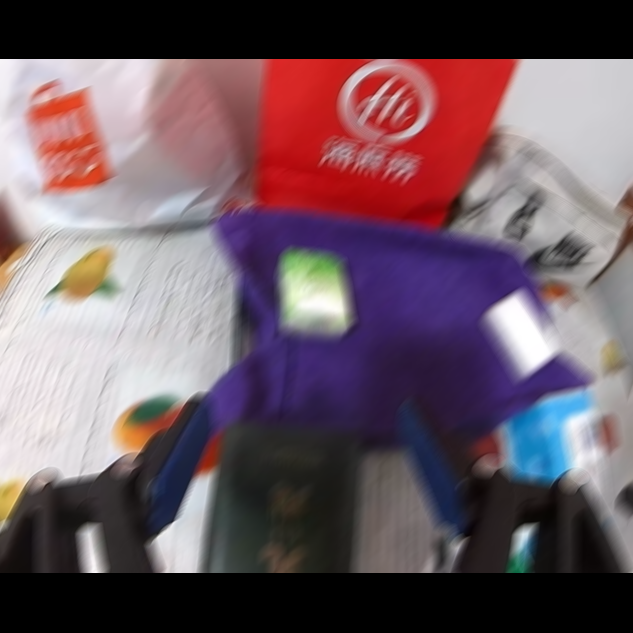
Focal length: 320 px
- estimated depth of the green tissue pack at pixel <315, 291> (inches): 10
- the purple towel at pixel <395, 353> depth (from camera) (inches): 11
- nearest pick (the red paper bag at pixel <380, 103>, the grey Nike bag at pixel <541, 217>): red paper bag
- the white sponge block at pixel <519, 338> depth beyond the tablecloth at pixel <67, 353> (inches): 3
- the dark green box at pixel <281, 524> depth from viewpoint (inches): 5
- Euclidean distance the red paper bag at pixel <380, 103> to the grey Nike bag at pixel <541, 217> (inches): 10
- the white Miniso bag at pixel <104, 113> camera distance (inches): 6
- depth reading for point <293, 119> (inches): 10
